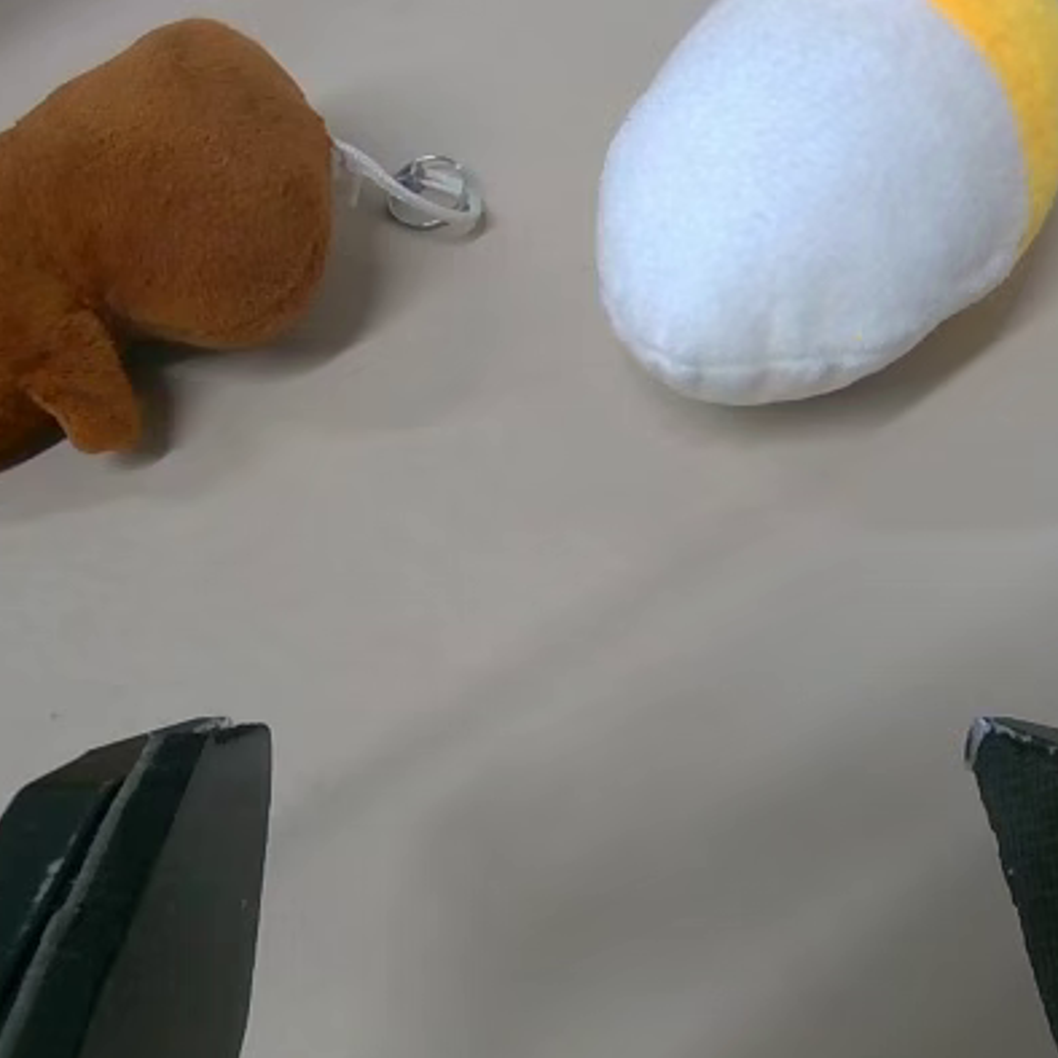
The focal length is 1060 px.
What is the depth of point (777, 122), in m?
0.15
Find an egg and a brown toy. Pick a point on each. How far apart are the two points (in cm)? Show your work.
Egg: at (828, 189), depth ≈ 15.0 cm
Brown toy: at (76, 248), depth ≈ 18.1 cm
Difference across the image ≈ 12.0 cm
Depth difference = 18.1 − 15.0 = 3.1 cm
Distance = √(difference across the image² + depth difference²) = √(12.0² + 3.1²) = 12.4 cm
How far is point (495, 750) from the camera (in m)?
0.16
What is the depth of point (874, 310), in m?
0.15
